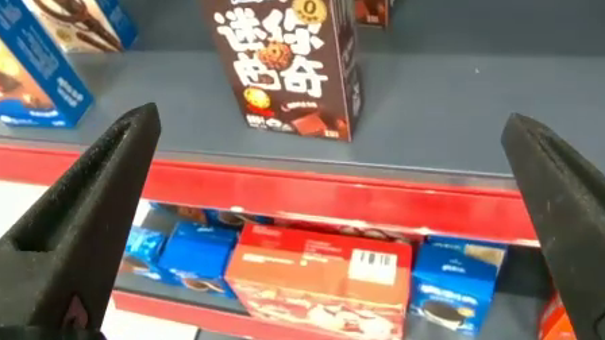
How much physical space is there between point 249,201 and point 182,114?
0.105 m

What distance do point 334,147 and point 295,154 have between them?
1.21 inches

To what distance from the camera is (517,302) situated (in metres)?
0.659

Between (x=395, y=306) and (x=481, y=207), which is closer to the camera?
(x=481, y=207)

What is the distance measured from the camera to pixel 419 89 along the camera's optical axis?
0.362 m

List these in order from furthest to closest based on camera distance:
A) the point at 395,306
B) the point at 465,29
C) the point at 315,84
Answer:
1. the point at 395,306
2. the point at 465,29
3. the point at 315,84

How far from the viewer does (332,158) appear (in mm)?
334

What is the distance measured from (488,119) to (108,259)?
30.4 cm

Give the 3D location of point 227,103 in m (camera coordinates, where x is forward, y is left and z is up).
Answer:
(0.391, 0.067, 0.060)

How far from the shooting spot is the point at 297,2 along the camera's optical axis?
25.4cm

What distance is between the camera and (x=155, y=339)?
3.938 feet

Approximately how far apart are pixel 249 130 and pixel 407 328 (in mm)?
445

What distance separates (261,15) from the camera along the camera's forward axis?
270 millimetres

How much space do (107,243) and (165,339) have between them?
1230 millimetres

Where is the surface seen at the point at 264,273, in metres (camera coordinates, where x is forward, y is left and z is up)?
(0.588, 0.051, -0.136)

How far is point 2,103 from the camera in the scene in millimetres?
393

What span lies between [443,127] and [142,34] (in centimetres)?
34.8

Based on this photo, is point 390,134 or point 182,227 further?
point 182,227

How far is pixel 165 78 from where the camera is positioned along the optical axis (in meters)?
0.430

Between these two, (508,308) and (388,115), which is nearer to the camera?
(388,115)

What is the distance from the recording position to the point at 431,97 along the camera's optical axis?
355mm

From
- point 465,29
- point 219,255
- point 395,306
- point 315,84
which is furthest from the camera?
point 219,255

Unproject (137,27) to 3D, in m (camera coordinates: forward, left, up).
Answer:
(0.497, 0.191, 0.164)
